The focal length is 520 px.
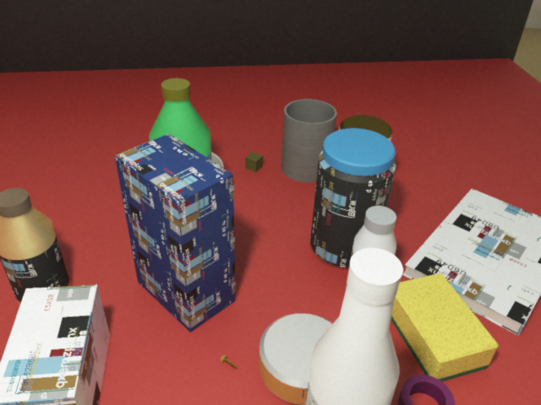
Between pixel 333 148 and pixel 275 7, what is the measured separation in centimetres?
57.2

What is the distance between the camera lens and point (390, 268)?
29.7 centimetres

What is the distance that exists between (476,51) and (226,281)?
2.895 ft

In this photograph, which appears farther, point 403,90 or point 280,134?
point 403,90

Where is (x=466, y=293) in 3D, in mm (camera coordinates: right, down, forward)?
(216, 100, 572)

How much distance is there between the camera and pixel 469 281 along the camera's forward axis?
1.925 feet

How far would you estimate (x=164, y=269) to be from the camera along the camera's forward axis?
517mm

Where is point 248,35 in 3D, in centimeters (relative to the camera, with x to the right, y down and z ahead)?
(-4.5, -33.9, 104.6)

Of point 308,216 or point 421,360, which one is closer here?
point 421,360

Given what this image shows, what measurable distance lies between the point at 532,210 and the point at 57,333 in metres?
0.623

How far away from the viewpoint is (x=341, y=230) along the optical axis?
0.582m

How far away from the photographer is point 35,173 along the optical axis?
0.757 metres

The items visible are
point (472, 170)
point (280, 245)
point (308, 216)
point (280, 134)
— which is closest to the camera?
point (280, 245)

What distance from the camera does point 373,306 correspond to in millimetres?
299

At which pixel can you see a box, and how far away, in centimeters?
(180, 227), 45.1 centimeters

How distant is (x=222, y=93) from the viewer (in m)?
0.981

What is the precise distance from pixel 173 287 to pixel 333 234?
18.9 cm

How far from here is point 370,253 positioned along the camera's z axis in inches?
12.06
